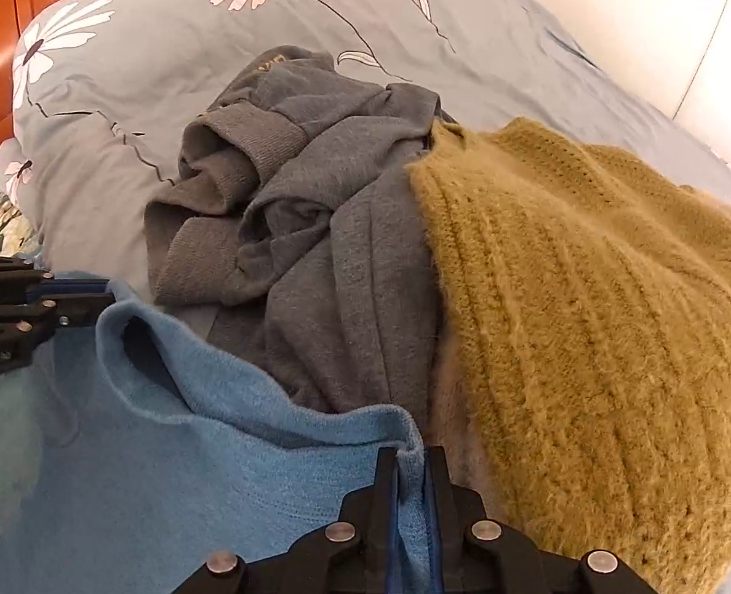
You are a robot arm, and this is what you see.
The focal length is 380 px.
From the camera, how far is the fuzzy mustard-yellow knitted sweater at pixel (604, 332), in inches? approximately 4.0 inches
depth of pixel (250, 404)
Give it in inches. approximately 5.6 inches
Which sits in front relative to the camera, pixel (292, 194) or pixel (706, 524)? pixel (706, 524)
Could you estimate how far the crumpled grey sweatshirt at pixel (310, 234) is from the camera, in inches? approximately 7.0 inches
